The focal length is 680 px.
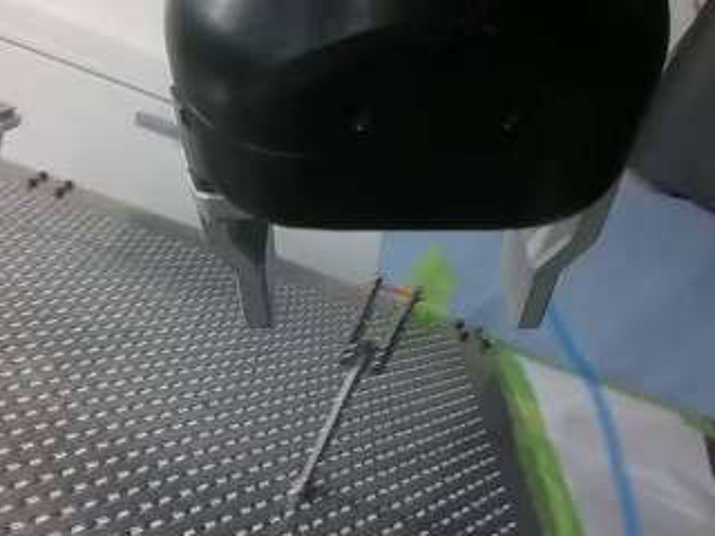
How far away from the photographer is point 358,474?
509mm

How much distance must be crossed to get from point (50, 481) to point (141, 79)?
958 mm

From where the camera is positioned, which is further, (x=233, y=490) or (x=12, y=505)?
(x=233, y=490)

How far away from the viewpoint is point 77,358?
19.81 inches

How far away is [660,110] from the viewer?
4.483 feet

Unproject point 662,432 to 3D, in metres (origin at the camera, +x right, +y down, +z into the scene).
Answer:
(0.363, 0.196, 0.816)

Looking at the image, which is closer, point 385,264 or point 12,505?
point 12,505

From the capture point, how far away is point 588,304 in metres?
1.088

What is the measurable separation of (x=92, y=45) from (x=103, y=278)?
2.653ft

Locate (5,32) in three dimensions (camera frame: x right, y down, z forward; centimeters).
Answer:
(-60.0, -40.2, 115.8)

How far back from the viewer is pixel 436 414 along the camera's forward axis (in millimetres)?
635

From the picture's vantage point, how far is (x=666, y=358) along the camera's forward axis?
3.397 ft

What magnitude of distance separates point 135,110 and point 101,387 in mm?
815

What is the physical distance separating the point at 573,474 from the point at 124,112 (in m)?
0.943

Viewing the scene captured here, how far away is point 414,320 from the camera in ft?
2.674

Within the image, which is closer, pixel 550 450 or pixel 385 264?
pixel 550 450

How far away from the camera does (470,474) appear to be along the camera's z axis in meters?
0.567
